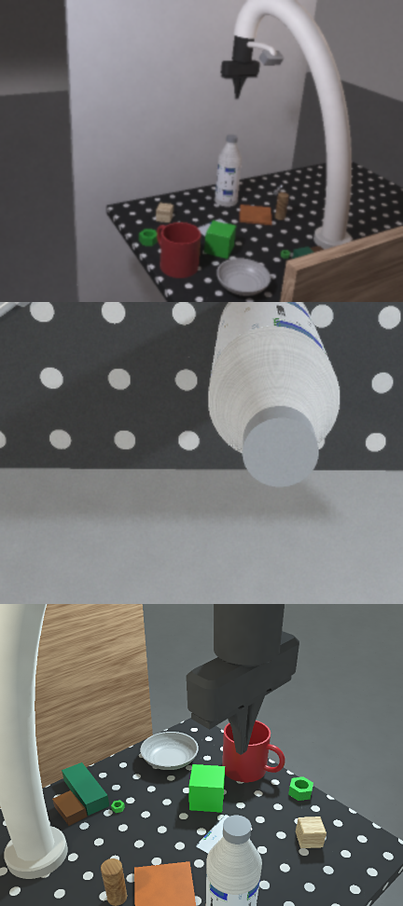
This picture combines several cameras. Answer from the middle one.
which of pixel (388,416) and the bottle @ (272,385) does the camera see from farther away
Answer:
pixel (388,416)
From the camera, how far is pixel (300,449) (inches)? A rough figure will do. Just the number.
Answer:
9
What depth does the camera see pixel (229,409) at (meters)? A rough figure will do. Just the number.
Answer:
0.27
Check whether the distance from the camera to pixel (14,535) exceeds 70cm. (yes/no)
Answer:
Yes
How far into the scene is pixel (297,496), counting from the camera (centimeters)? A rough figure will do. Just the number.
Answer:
102
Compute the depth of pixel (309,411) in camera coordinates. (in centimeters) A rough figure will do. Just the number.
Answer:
26
